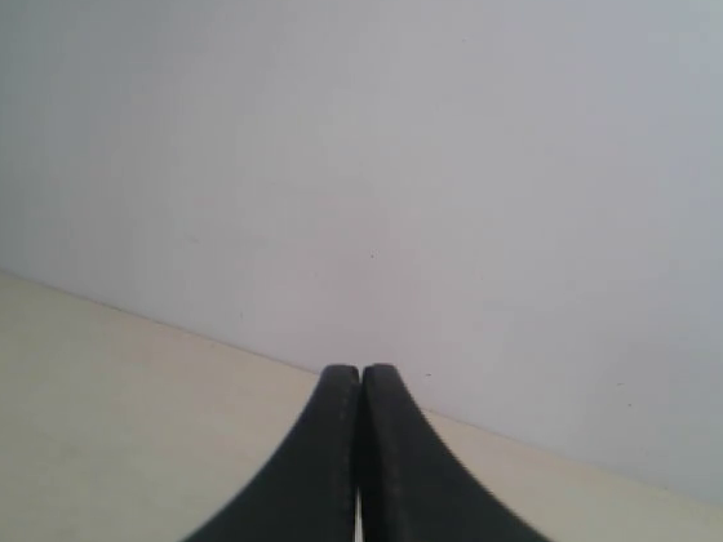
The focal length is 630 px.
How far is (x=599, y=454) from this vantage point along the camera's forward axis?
71.9 centimetres

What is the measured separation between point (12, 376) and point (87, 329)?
0.14 m

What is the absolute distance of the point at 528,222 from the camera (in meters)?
0.67

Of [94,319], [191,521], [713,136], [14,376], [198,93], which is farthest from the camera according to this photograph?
[94,319]

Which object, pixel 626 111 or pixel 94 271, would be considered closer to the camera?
pixel 626 111

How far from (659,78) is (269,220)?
0.44 meters

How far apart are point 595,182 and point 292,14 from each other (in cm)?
37.0

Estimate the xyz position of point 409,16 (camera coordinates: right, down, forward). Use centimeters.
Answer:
(5.0, -26.6, 65.2)

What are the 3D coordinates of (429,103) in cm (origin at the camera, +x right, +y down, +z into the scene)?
(7.2, -17.8, 67.1)

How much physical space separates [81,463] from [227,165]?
366 millimetres

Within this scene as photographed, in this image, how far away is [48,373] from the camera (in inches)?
27.05

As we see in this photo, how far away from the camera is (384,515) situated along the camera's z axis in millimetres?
76

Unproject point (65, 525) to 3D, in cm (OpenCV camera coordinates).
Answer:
(-22.2, 19.1, 49.2)

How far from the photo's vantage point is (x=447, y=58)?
2.140 feet

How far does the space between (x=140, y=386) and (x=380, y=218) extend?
31.9 centimetres

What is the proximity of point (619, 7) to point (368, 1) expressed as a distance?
0.25m

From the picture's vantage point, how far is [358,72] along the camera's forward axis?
0.69m

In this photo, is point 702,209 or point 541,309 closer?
point 702,209

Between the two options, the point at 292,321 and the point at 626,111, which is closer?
the point at 626,111

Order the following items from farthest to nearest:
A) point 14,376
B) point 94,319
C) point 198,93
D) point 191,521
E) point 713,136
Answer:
point 94,319 → point 198,93 → point 14,376 → point 713,136 → point 191,521

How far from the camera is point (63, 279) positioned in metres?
0.89

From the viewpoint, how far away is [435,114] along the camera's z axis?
672 millimetres

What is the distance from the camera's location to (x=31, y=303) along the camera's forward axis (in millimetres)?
836
